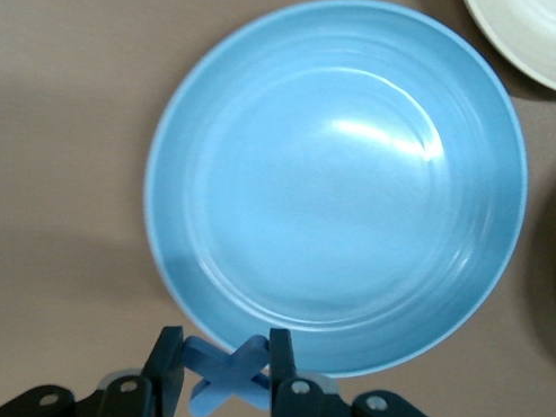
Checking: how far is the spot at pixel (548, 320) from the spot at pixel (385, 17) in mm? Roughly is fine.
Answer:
Around 215 millimeters.
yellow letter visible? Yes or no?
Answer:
No.
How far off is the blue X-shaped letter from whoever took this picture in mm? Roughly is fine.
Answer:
Around 152 millimeters.
